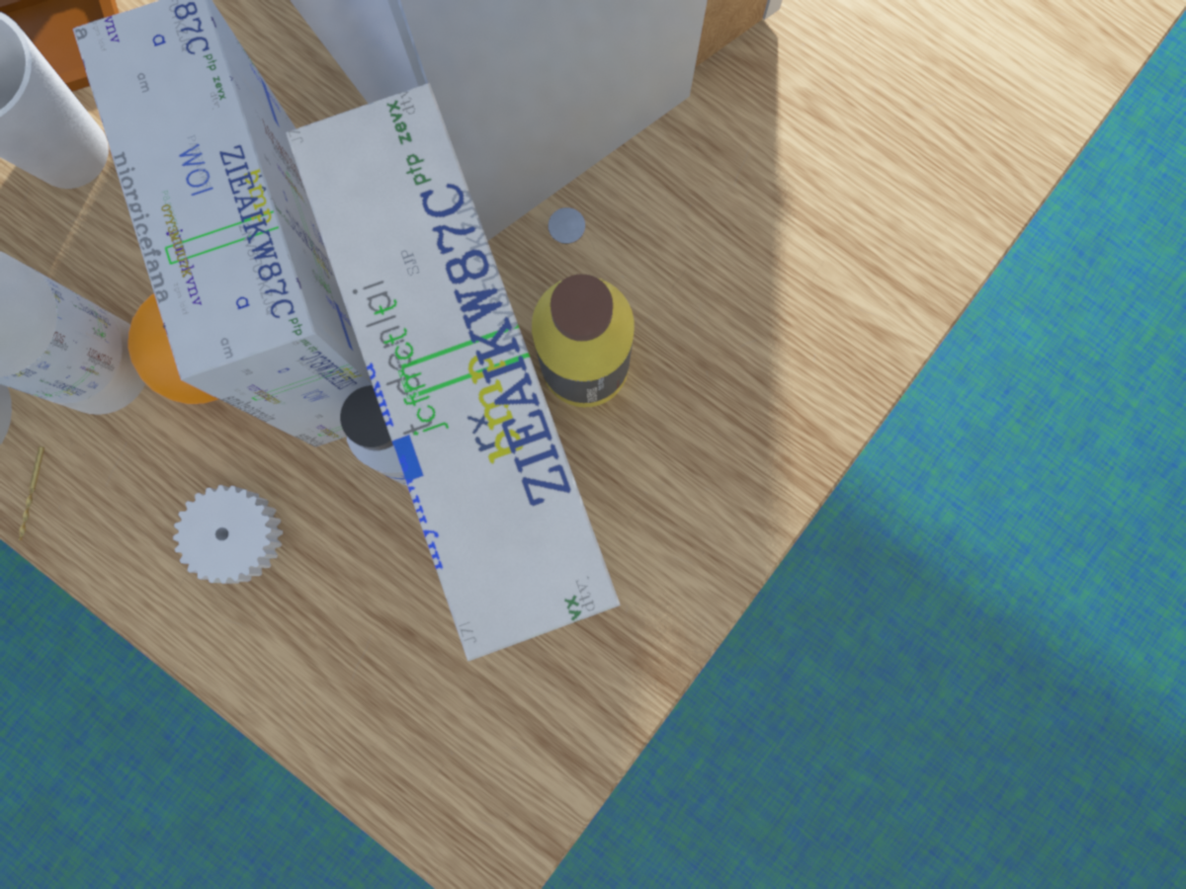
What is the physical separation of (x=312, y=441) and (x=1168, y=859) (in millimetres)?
1110

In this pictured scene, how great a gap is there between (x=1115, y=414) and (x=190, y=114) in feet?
3.796

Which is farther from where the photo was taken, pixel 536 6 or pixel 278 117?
pixel 278 117

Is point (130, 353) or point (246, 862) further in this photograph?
point (246, 862)

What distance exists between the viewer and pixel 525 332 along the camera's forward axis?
66.3cm

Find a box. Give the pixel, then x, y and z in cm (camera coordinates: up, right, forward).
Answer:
(223, 216), at (9.3, -15.1, 45.1)

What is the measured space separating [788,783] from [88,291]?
0.918 metres

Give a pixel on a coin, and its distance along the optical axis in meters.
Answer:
[566,225], 0.669 meters

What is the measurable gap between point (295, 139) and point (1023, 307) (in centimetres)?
111.6

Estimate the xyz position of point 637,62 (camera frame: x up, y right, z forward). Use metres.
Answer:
(0.202, 0.024, 0.582)

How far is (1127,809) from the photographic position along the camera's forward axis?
48.89 inches

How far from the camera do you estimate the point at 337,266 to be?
1.269 feet

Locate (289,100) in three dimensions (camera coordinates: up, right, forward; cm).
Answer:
(21.4, -18.9, 68.3)

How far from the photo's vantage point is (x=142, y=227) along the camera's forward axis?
1.478 ft

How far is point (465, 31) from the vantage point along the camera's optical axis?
43.9 centimetres

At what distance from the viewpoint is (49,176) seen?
650 millimetres

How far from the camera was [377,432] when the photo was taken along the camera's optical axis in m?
0.522

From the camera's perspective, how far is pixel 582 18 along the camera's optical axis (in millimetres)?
496
